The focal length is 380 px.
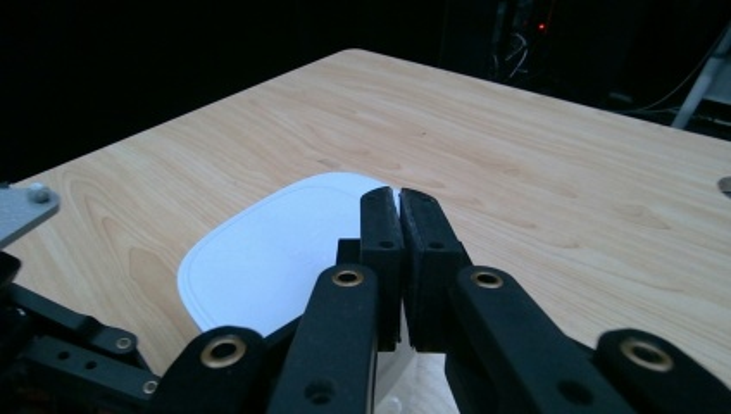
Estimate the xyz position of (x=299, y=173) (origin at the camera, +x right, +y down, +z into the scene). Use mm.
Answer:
(-66, -33, 378)

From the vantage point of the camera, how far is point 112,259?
0.300 metres

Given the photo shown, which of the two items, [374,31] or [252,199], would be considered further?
[374,31]

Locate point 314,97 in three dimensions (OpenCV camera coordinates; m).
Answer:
(-0.068, -0.148, 0.509)

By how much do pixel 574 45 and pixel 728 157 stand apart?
4.610ft

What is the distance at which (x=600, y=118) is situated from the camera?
42.8 centimetres

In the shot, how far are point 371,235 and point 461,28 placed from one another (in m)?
1.499

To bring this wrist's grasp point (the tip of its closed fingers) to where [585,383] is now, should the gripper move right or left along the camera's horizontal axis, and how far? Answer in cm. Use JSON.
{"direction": "right", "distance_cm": 1.9}

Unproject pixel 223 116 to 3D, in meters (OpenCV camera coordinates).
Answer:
(-0.181, -0.115, 0.479)

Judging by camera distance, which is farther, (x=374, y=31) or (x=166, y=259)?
(x=374, y=31)

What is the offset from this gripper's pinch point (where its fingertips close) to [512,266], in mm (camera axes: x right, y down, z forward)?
(99, 37, 160)

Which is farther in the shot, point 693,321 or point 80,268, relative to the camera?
point 80,268

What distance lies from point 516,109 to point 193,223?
0.382 meters

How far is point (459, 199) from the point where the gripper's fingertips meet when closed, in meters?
0.232

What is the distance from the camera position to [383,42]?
1388mm

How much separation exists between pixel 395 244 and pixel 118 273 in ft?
0.950

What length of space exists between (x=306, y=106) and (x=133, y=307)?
31.6 centimetres

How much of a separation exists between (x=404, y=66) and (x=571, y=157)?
299 millimetres

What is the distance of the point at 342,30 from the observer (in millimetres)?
1320

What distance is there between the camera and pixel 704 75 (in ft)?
4.224

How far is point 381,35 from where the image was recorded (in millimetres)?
1373

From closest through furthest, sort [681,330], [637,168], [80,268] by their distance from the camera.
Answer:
[681,330] < [80,268] < [637,168]

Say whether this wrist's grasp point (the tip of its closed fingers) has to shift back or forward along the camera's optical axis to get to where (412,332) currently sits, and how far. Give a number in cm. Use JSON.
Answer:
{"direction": "back", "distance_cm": 3.2}

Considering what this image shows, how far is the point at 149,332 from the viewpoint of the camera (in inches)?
9.72

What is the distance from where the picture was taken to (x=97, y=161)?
413 mm

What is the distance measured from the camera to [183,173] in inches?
15.27

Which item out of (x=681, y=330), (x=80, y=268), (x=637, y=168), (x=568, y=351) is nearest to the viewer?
(x=568, y=351)
